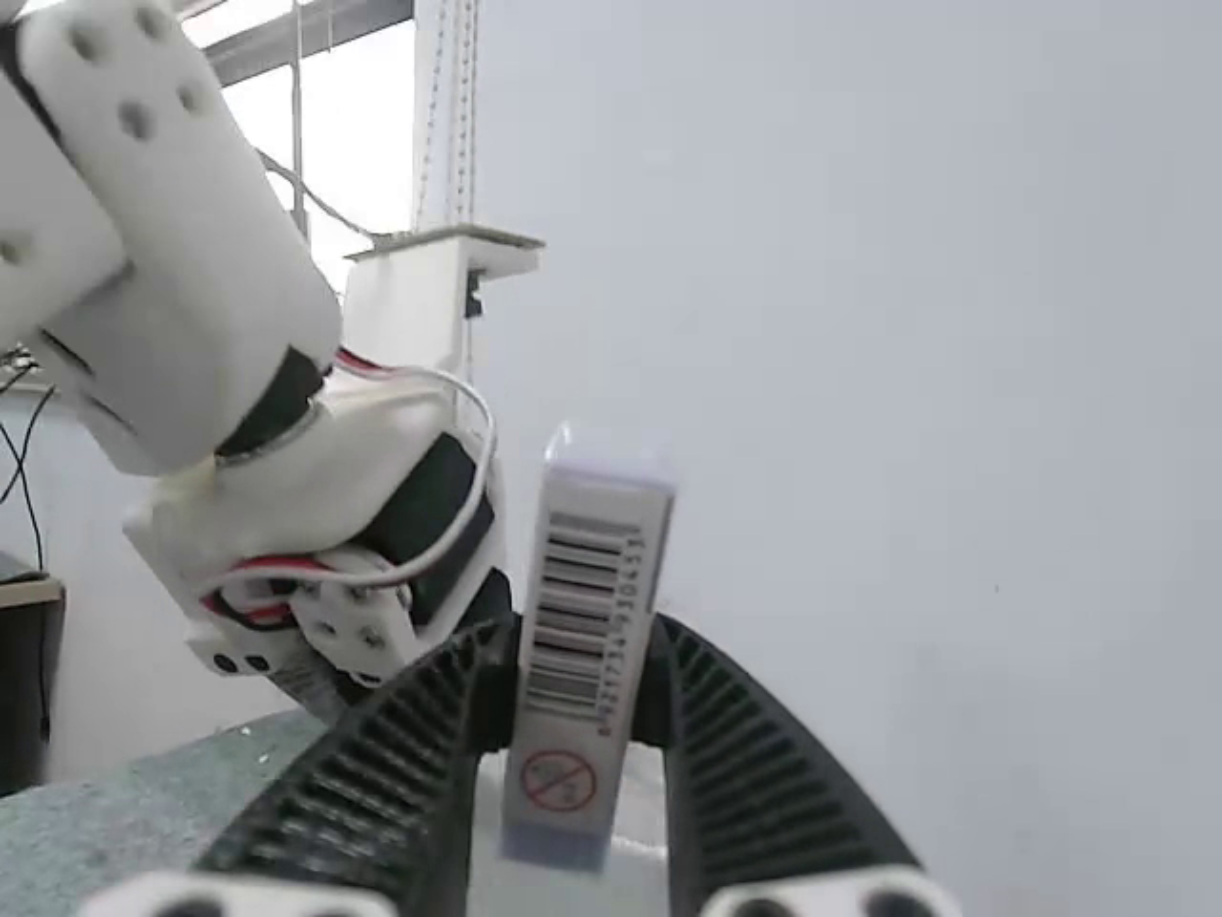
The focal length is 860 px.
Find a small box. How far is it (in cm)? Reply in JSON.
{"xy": [579, 658], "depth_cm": 11.3}
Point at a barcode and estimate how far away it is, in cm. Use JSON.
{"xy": [577, 581], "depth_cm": 10.9}
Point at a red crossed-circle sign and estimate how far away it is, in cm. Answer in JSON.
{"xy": [556, 780], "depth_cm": 12.0}
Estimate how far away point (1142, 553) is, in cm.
34.1
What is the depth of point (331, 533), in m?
0.151
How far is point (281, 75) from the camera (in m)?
1.002
